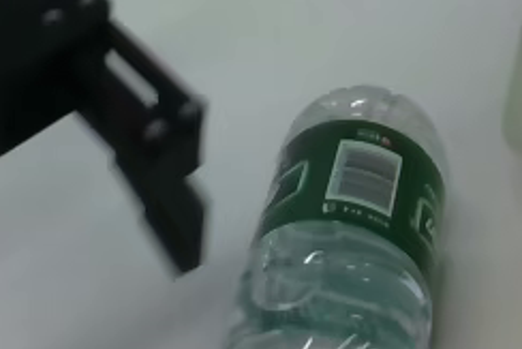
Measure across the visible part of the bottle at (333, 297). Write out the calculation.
Actual size ≈ 5.8 cm
Opposite edges: (239, 286), (432, 309)
Size in the image = sqrt((432 - 239)^2 + (309 - 286)^2) = 194 px
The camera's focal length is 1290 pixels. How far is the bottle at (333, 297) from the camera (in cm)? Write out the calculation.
Distance = focal length * actual size / size in the image = 1290 * 5.8 / 194 = 38.6 cm
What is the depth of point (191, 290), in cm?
50.1
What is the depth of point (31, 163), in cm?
65.2
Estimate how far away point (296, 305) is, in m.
0.38
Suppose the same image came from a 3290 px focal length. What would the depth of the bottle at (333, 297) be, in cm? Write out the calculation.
Distance = focal length * actual size / size in the image = 3290 * 5.8 / 194 = 98.4 cm
